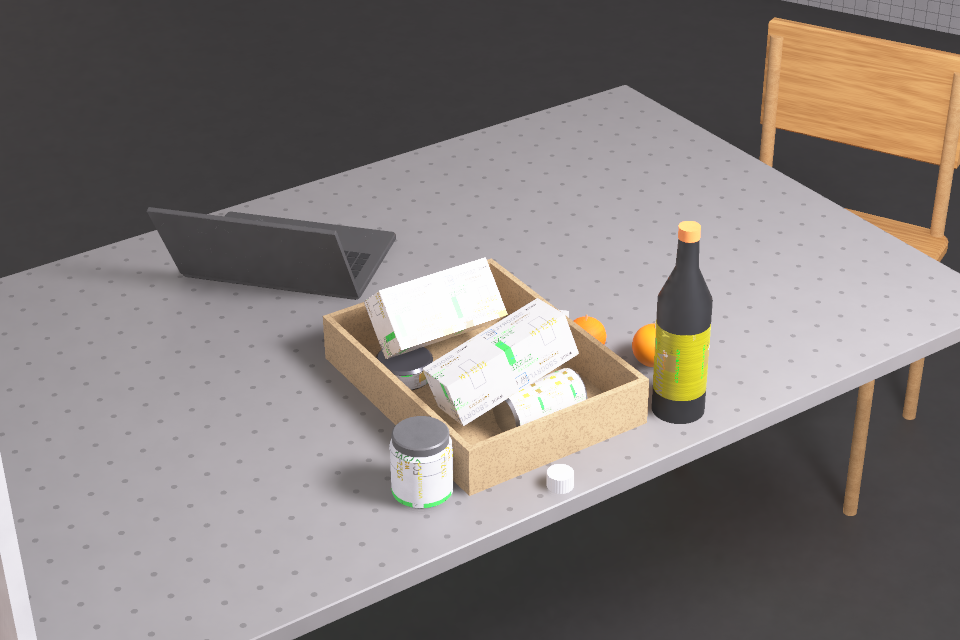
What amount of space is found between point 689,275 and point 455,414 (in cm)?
37.1

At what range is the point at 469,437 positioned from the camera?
8.034 ft

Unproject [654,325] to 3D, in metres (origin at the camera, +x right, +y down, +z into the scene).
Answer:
(0.258, 0.008, 2.582)

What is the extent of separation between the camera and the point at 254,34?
18.438 feet

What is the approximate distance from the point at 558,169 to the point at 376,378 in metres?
0.789

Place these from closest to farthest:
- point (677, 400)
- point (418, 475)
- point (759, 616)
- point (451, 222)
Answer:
point (418, 475) → point (677, 400) → point (451, 222) → point (759, 616)

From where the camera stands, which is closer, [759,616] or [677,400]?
[677,400]

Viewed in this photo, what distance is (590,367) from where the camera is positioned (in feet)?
8.356

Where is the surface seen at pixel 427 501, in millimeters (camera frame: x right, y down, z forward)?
(-69, 240, 2307)

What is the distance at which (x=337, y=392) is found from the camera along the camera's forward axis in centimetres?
255.0

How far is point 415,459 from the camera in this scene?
227.3 centimetres

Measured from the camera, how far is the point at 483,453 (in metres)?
2.320

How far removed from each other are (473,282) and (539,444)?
313 mm

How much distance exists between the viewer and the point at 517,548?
3464 millimetres

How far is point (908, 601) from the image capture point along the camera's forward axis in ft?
10.903

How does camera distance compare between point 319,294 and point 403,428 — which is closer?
point 403,428

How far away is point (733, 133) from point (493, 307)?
2.572 metres
